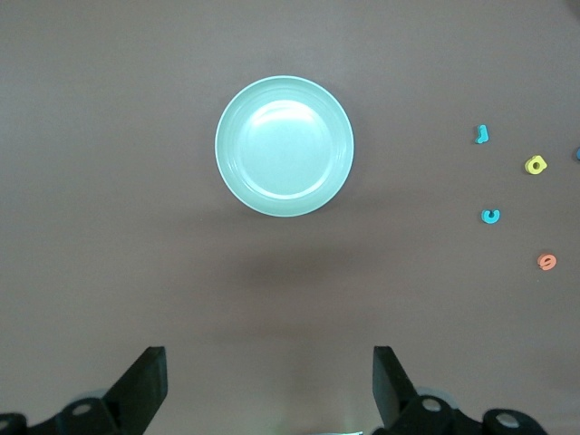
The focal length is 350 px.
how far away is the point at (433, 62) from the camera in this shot Its depth is about 19.5 inches.
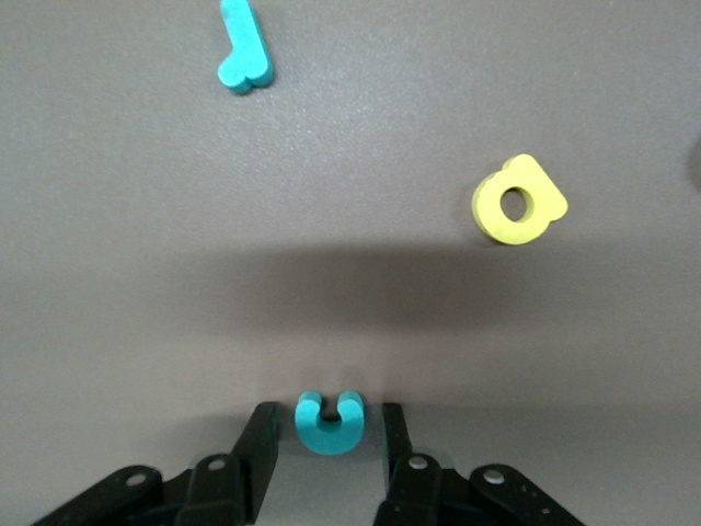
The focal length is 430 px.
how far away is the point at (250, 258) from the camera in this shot Its depth is about 5.7 inches.
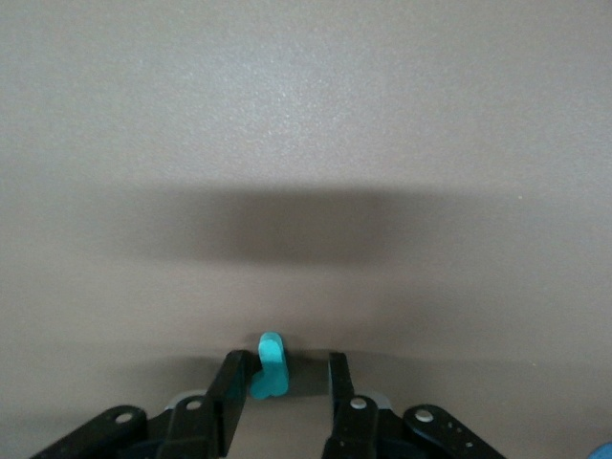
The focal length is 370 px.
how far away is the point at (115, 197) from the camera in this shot Its depth is about 5.6 inches.
